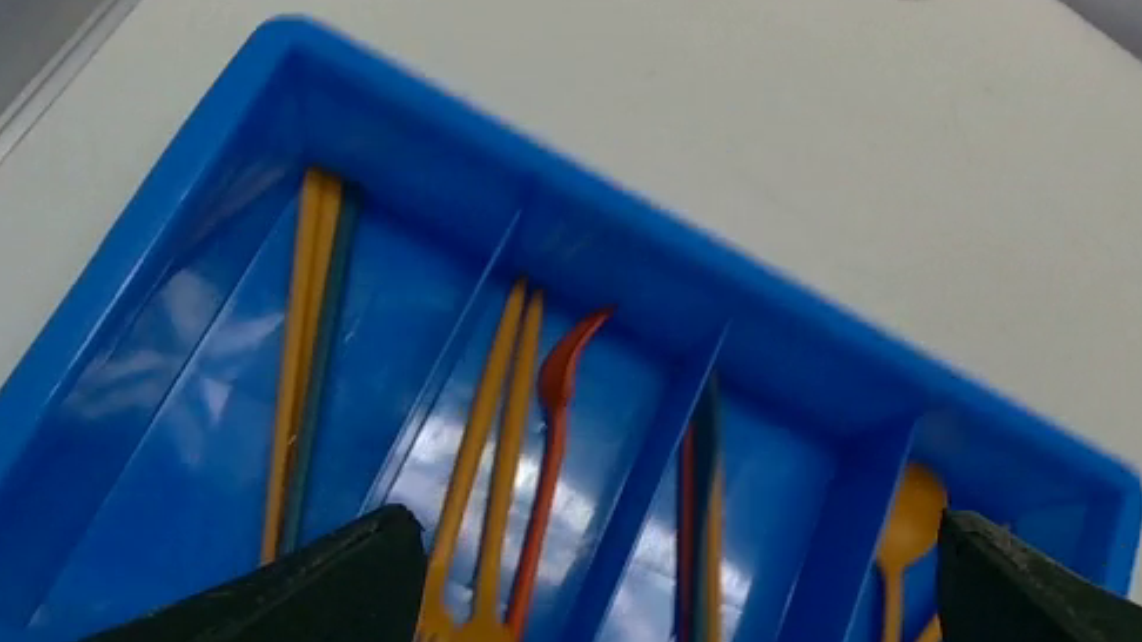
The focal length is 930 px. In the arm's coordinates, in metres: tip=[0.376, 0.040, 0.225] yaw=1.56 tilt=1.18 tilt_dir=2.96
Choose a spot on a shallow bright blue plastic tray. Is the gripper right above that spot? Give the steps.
Shallow bright blue plastic tray: pixel (123, 440)
Where the gripper would land: (492, 608)
Offset right in the image ~ -0.124 m
Offset up in the image ~ 0.050 m
Image right, in the arm's axes = (cos(yaw), sin(yaw)) = (cos(1.56), sin(1.56)) = (0.011, 1.000)
Image up, in the arm's axes = (-sin(yaw), cos(yaw)) = (-1.000, 0.011)
Move = offset right * image right + offset up * image up = -0.124 * (0.011, 1.000) + 0.050 * (-1.000, 0.011) = (-0.051, -0.123) m
Goal = tip + move = (0.376, 0.040) + (-0.051, -0.123) = (0.325, -0.083) m
Distance to move = sqrt((-0.051)**2 + (-0.123)**2) = 0.133 m
Lined up (within 0.02 m)? 0.133 >= 0.02, so no
